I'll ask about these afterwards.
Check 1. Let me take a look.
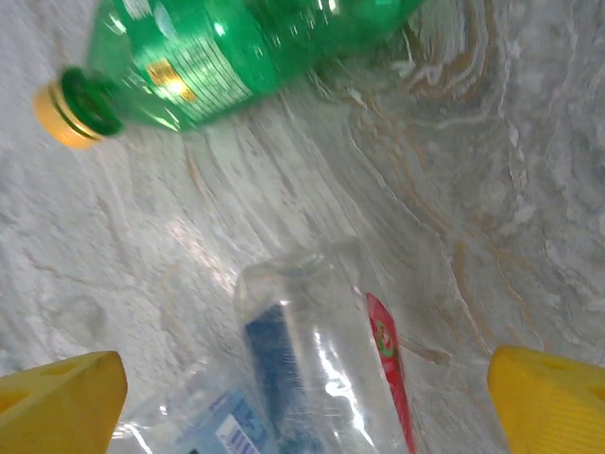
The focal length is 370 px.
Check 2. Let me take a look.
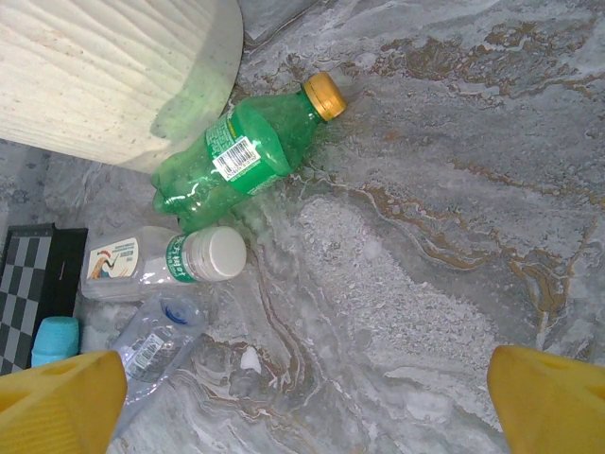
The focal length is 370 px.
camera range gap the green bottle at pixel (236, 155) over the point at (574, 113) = 6.9cm
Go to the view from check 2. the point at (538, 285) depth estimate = 17.5cm
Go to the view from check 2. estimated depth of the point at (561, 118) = 18.2cm
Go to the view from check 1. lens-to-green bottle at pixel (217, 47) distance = 11.8cm
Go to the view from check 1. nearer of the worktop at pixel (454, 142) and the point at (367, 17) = the point at (367, 17)
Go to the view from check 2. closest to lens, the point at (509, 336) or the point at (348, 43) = the point at (509, 336)
